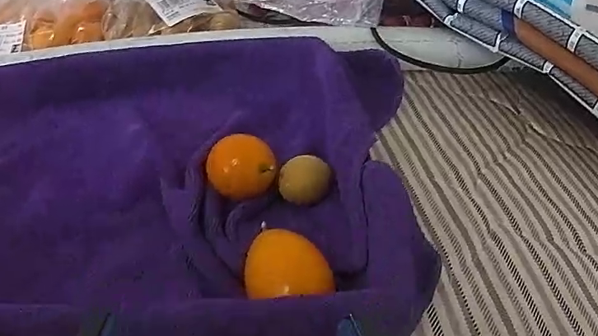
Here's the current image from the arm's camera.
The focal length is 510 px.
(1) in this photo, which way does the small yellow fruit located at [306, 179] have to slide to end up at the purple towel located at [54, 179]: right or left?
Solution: Left.
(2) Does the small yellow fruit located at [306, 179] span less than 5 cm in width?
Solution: Yes.
